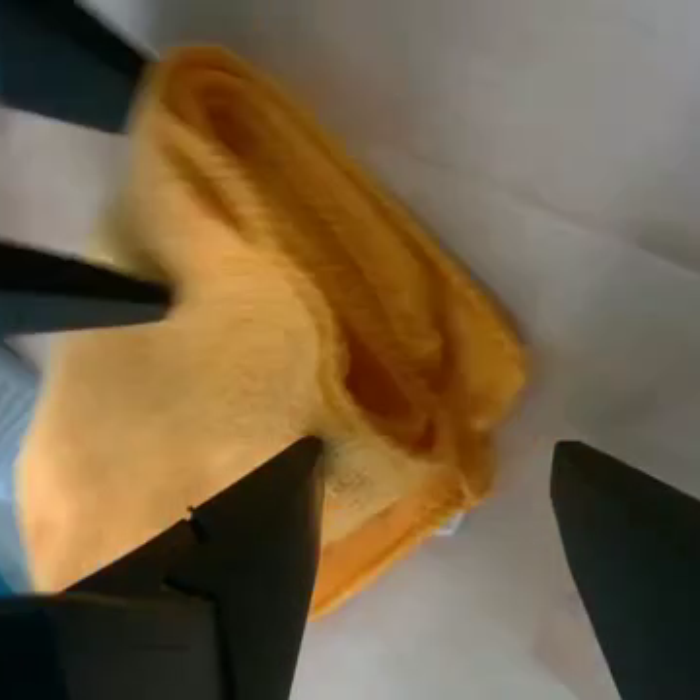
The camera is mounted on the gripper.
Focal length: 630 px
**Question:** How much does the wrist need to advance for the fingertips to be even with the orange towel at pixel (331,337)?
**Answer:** 8 millimeters

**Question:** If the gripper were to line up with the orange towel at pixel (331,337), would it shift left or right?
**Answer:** left

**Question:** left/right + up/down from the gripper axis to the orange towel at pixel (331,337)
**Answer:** left by 19 millimeters / up by 21 millimeters

